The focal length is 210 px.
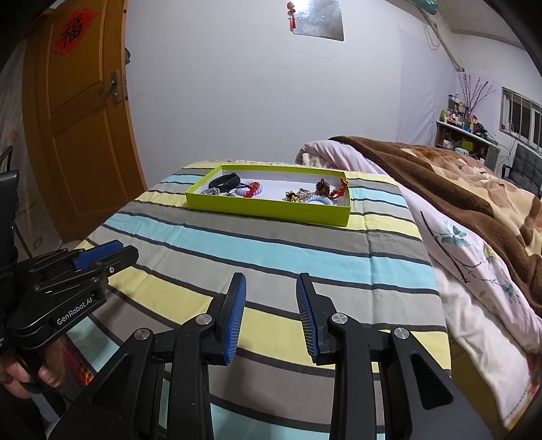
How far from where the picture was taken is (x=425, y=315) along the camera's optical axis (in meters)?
0.162

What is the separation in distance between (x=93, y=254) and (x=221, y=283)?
144 mm

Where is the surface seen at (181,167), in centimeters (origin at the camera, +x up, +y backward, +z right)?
(42.1, -132.2, -61.6)

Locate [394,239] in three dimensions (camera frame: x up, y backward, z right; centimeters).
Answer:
(-1.8, -26.3, 18.1)

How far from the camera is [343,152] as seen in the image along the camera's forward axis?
2.134ft

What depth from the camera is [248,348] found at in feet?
0.531

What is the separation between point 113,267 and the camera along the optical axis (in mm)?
136

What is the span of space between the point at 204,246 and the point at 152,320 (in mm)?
128

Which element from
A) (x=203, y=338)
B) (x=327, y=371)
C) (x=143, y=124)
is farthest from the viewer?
(x=143, y=124)

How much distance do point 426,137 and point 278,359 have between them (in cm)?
241.8

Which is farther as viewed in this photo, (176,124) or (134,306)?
(176,124)

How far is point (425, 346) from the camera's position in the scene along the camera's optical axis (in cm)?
13.5

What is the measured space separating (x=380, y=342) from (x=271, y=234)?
0.237 m

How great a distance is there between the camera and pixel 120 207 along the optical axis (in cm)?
103.9

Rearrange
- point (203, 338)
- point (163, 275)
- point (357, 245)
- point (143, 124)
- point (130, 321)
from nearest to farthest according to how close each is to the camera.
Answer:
point (203, 338) < point (130, 321) < point (163, 275) < point (357, 245) < point (143, 124)

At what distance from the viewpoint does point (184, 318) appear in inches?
7.34

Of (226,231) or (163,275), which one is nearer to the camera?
(163,275)

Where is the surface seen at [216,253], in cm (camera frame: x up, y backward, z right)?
(-3.4, -26.7, -7.0)

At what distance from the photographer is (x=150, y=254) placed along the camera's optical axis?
0.267 meters

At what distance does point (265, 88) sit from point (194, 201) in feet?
3.822

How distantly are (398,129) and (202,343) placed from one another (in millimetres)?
2059

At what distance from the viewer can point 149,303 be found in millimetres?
198

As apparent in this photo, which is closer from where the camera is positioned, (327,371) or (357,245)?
(327,371)
